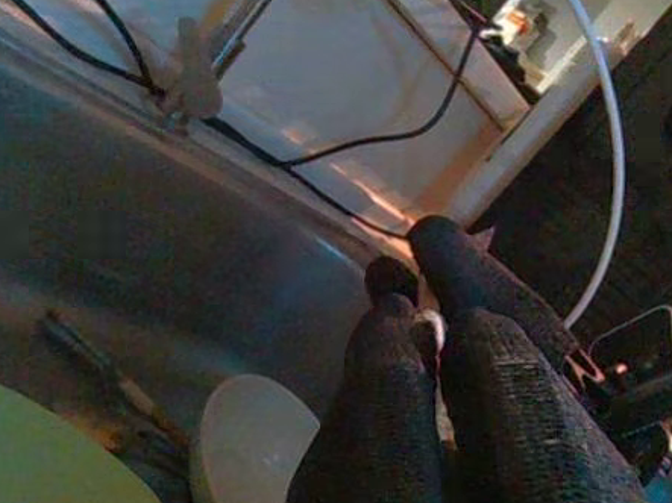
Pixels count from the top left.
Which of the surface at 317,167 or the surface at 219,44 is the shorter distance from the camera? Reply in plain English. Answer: Looks like the surface at 219,44.
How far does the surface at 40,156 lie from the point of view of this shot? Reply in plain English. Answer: The surface at 40,156 sits about 16.9 inches away.
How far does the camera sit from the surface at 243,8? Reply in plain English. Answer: 17.9 inches, roughly.
